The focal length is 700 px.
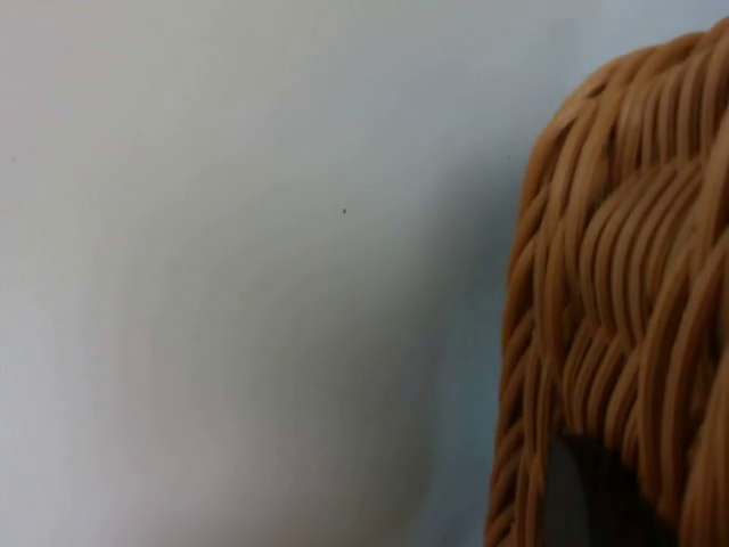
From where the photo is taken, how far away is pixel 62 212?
13.3 centimetres

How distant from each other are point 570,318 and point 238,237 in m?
0.077

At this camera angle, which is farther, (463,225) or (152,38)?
(463,225)

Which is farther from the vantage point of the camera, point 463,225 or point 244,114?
point 463,225

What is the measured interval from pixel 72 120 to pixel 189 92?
0.082 feet

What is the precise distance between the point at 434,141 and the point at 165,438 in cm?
10.7

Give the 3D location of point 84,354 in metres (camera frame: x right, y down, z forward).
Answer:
(-0.058, 0.014, 0.144)

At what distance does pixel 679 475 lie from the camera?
10.4 centimetres

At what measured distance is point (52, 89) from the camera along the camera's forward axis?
0.126 metres

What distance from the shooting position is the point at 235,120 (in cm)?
15.4

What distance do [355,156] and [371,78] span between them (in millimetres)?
20

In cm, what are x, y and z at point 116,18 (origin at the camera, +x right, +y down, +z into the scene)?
(-4.7, -5.0, 13.1)

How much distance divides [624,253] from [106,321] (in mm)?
102

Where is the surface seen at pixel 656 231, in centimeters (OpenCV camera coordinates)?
(4.8, -0.9, 11.7)

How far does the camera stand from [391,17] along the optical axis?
174 mm

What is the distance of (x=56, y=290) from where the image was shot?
0.448ft

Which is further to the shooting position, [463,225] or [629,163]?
[463,225]

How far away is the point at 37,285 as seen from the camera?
0.134 metres

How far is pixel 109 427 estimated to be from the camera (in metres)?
0.153

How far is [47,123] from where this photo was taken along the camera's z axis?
5.01 inches

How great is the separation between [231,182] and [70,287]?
1.63 inches
